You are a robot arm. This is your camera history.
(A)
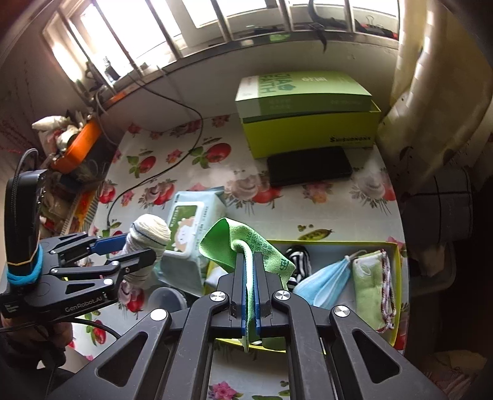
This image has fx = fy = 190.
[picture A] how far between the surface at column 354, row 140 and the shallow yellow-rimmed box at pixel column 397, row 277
~0.274 meters.
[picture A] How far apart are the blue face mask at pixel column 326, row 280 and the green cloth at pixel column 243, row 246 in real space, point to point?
~0.161 meters.
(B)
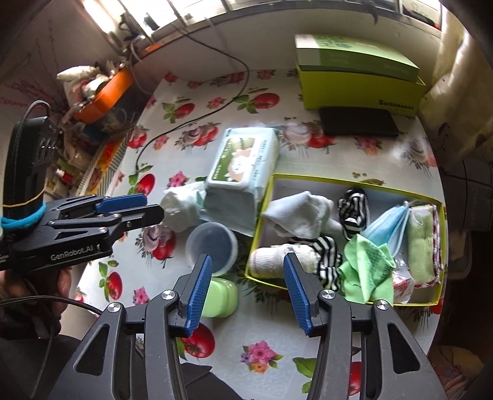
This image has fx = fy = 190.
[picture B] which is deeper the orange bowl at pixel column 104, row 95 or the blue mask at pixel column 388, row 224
The orange bowl.
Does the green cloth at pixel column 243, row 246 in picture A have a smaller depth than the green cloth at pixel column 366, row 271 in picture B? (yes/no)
Yes.
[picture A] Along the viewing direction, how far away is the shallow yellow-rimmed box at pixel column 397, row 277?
~0.190 meters.
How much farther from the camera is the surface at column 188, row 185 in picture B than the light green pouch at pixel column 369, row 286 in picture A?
0.127 meters.
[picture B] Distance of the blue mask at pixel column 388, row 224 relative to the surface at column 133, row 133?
~0.631 meters.
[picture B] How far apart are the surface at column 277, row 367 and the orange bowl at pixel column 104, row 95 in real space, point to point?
~0.810 meters.
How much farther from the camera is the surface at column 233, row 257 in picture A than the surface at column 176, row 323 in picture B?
0.065 meters.
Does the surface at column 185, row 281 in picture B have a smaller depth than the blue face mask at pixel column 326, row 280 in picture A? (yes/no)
Yes.
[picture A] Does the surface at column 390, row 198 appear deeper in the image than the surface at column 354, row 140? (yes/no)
No.
